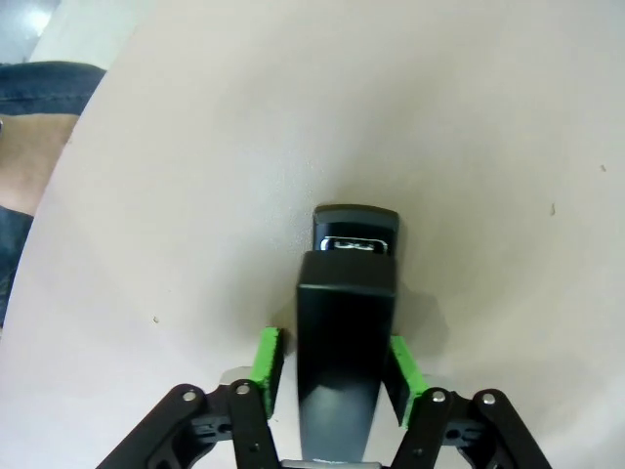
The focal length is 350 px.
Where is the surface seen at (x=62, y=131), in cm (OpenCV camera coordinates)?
(-19.9, -8.8, 22.1)

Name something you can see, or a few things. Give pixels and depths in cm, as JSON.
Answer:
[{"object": "stapler", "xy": [347, 313], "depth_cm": 9.8}]

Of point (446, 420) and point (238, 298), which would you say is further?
point (238, 298)

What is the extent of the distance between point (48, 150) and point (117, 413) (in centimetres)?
20.3

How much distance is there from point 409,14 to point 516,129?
0.060m

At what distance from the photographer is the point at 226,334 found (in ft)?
0.546

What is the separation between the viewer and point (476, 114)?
11.9 cm

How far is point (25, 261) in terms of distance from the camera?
0.177 m

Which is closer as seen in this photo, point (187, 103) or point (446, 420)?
point (446, 420)

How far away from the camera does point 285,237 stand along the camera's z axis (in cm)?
14.6

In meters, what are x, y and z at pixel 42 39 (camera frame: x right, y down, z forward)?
(-1.030, -0.770, 0.893)

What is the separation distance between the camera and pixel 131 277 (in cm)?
16.5

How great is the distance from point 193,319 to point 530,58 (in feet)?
0.629

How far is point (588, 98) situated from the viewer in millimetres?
107

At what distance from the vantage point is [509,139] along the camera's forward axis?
0.119 metres

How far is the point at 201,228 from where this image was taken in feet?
0.493

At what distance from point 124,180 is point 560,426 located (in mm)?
281

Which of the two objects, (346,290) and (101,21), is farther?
(101,21)
